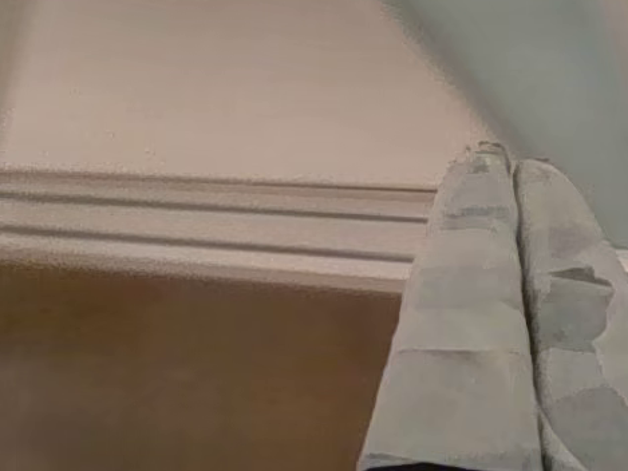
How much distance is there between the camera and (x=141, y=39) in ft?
3.411

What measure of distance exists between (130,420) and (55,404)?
10.6cm

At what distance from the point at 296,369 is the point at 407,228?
21.5 centimetres

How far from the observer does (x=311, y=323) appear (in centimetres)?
95.5

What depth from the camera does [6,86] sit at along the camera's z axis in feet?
3.630

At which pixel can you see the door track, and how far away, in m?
(209, 208), 0.950 m

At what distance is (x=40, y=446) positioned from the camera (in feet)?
3.473

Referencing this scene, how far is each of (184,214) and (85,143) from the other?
166 mm

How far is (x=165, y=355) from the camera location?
1021 millimetres

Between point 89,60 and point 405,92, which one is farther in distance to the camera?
point 89,60

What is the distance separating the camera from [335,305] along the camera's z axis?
0.948 m

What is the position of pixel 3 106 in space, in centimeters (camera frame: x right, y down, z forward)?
(-37.3, -15.8, 110.2)

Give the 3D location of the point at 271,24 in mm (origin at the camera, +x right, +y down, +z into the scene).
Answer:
(-45, -234, 969)

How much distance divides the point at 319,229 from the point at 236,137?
0.486 feet

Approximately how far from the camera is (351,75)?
91.3 cm

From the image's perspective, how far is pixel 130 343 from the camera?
41.06 inches
